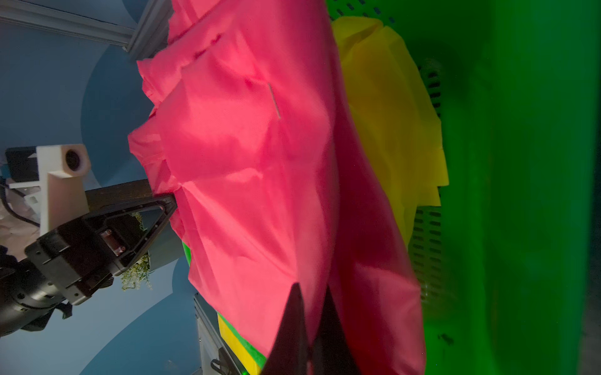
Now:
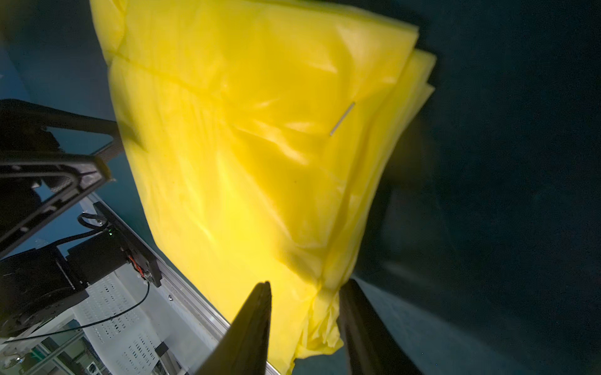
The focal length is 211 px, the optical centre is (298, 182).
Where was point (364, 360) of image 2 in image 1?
on the gripper
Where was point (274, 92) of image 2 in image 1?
out of view
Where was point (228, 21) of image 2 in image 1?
out of view
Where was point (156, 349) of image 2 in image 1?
out of view
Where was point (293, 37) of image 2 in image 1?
out of view
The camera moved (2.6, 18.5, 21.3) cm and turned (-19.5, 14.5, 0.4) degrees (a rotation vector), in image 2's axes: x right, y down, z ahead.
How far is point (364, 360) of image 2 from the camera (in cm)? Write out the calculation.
In image 1: it moves with the camera, so can't triangulate
Depth ~ 6.6 cm
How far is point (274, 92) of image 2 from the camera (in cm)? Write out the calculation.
In image 1: out of view, so can't triangulate
Depth ~ 6.9 cm
